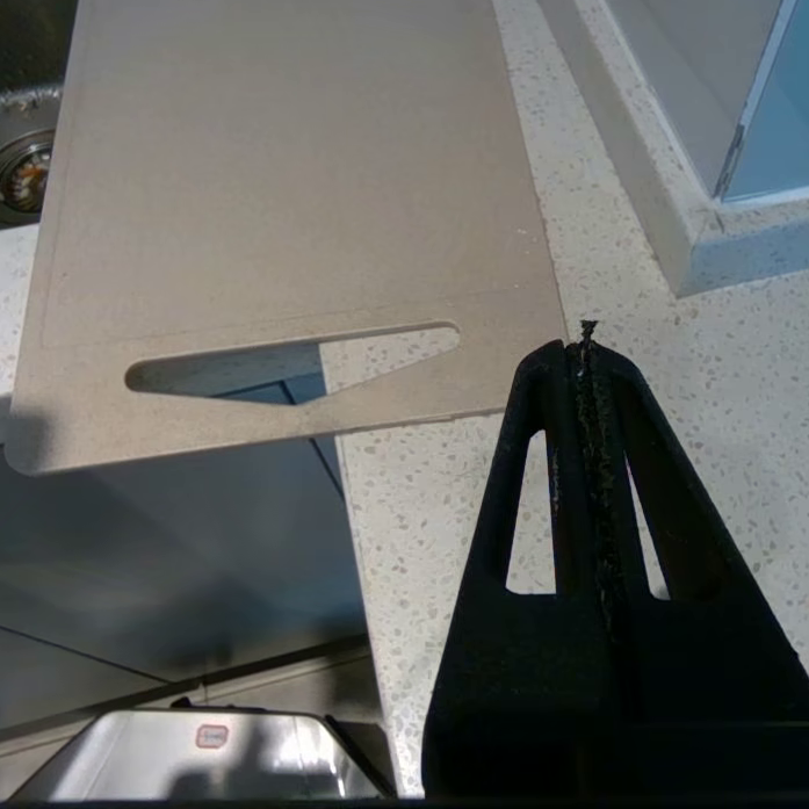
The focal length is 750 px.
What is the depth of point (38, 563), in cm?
51.6
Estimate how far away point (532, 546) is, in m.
0.29
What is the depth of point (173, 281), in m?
0.35
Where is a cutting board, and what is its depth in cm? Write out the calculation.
Location: (293, 197)
Endpoints: (41, 226), (527, 162)
Size in the image = √((527 - 41)² + (226 - 162)²) = 490 px
Real size ≈ 24.3 cm
Distance = focal length × real size / size in the image = 750 × 24.3 / 490 = 37.2 cm
